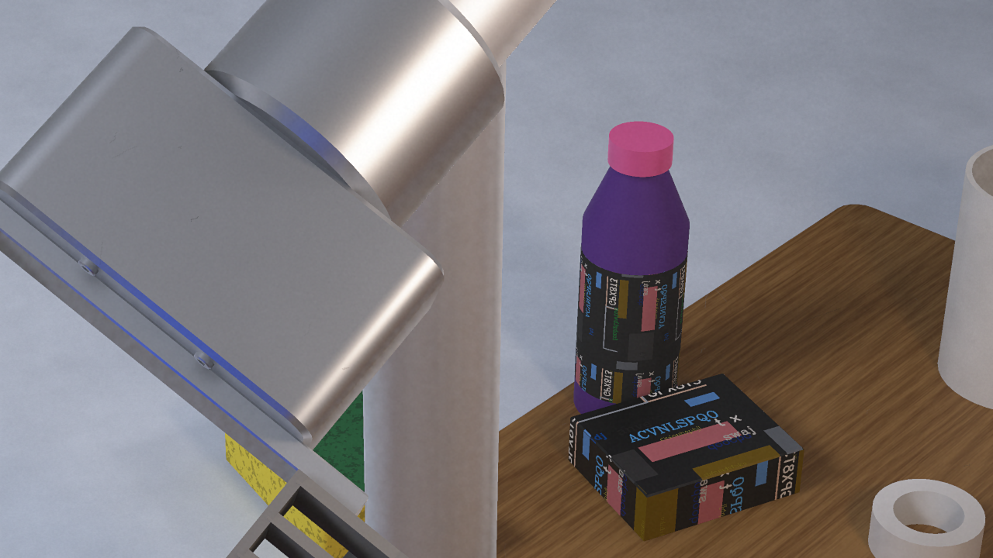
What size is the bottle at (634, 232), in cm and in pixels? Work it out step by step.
Actual size ≈ 13.7 cm
Edge pixels: (625, 401), (641, 122)
Size in the image = √((641 − 625)² + (401 − 122)²) = 279 px
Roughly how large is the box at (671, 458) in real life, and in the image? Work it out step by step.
Actual size ≈ 9.2 cm
Edge pixels: (591, 484), (779, 425)
Size in the image = √((779 − 591)² + (484 − 425)²) = 197 px
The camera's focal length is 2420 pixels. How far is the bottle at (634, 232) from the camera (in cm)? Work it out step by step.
Depth = focal length × actual size ÷ size in the image = 2420 × 13.7 ÷ 279 = 118.8 cm
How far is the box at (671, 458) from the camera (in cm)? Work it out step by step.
Depth = focal length × actual size ÷ size in the image = 2420 × 9.2 ÷ 197 = 113.0 cm
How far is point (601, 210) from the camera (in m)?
1.124
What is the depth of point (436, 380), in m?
0.803
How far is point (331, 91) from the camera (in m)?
0.555
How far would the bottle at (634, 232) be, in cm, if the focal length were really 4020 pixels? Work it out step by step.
Depth = focal length × actual size ÷ size in the image = 4020 × 13.7 ÷ 279 = 197.4 cm
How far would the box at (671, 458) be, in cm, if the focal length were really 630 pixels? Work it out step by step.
Depth = focal length × actual size ÷ size in the image = 630 × 9.2 ÷ 197 = 29.4 cm
